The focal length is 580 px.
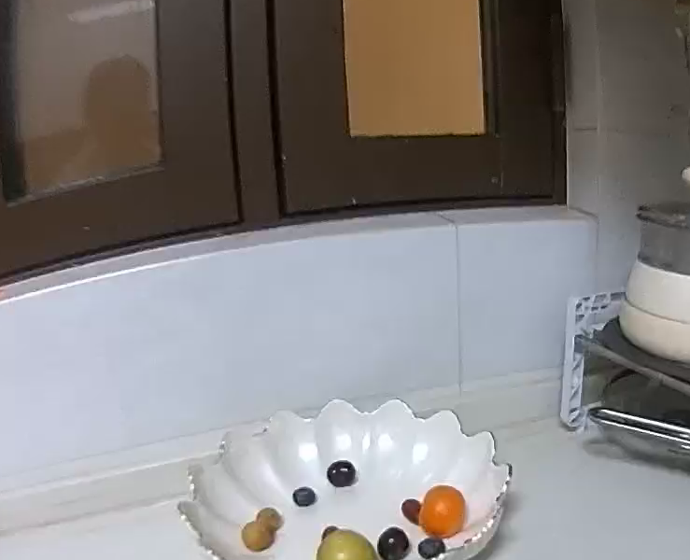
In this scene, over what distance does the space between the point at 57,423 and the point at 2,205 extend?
25.0 cm

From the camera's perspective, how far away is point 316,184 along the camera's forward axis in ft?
2.119

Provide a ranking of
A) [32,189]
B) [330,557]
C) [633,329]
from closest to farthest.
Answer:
[330,557] < [633,329] < [32,189]

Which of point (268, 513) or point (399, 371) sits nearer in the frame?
point (268, 513)

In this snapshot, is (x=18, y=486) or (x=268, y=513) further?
(x=18, y=486)

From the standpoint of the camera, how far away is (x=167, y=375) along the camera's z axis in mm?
577

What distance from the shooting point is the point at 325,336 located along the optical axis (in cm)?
61.0

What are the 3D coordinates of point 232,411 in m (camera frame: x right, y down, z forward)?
(-0.123, 0.136, 0.600)

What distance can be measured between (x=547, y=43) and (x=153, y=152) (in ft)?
1.600

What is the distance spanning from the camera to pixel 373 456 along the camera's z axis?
575 millimetres

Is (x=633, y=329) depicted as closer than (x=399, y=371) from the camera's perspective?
Yes

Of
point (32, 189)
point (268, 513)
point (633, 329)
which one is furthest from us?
point (32, 189)

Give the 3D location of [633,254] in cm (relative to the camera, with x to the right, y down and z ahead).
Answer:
(36.5, -4.9, 68.0)

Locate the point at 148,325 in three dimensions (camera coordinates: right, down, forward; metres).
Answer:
(-0.199, 0.037, 0.563)

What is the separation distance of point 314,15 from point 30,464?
1.897 feet

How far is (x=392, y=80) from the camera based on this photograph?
2.154 ft

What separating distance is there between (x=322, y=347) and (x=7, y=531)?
427mm

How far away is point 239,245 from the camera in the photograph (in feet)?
1.921

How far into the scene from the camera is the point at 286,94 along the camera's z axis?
24.29 inches

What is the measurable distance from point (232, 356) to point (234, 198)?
0.173 m

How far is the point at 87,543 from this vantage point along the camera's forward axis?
1.671 ft

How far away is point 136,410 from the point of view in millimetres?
574

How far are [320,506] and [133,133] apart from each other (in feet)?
1.477
